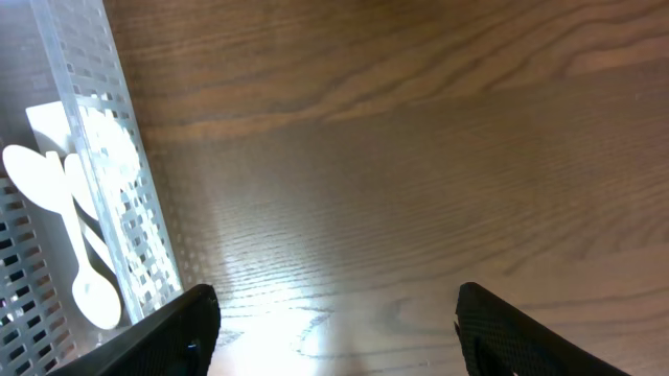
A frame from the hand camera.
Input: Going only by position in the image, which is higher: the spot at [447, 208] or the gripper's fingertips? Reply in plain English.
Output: In the image, the spot at [447, 208] appears higher than the gripper's fingertips.
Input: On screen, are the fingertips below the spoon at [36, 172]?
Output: Yes.
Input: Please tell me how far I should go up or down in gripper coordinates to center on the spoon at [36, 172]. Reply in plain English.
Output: It's 1.3 in down in the gripper's frame.
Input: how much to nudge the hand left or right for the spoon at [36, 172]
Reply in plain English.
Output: Just about 9.5 in left.
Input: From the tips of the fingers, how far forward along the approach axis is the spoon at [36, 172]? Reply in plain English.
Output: Close to 7.1 in.
